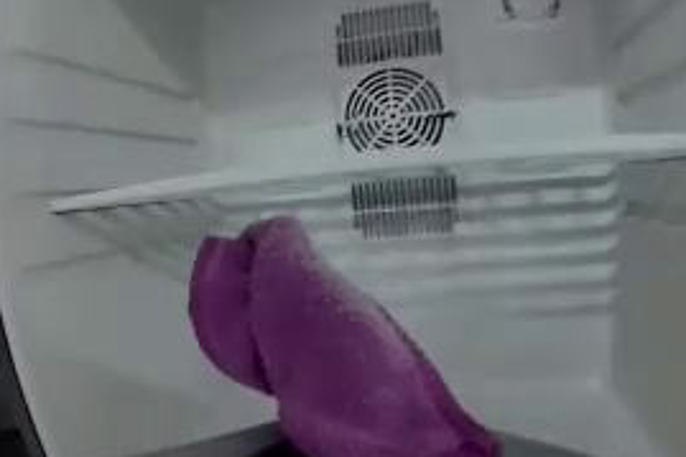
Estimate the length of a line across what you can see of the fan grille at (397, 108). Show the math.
Actual size ≈ 8.2 cm
Opposite edges: (345, 108), (447, 108)
Size in pixels = 447 - 345 = 102 px
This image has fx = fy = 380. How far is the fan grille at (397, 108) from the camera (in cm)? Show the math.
Depth = focal length · actual size / size in pixels = 380 · 8.2 / 102 = 30.5 cm
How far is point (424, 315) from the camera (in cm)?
32.0
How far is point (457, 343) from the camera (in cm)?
31.8
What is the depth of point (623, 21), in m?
0.218
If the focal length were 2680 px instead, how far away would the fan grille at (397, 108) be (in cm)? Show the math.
Depth = focal length · actual size / size in pixels = 2680 · 8.2 / 102 = 215.5 cm
